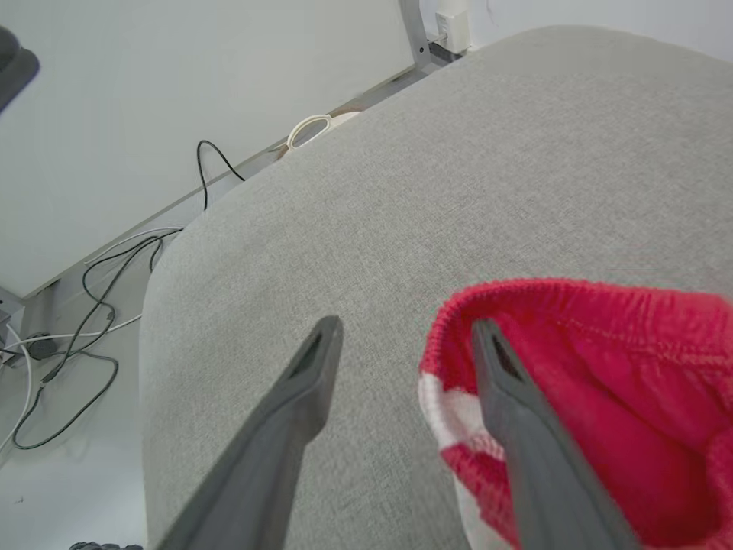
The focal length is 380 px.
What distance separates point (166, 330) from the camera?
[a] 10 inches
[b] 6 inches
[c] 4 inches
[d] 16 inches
a

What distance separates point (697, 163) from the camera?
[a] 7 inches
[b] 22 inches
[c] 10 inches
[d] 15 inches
a

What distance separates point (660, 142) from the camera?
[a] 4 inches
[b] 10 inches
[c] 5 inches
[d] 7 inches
d

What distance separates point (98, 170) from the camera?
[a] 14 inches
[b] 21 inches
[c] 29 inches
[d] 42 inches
c

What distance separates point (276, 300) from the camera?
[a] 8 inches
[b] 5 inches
a

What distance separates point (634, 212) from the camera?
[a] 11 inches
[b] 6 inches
b

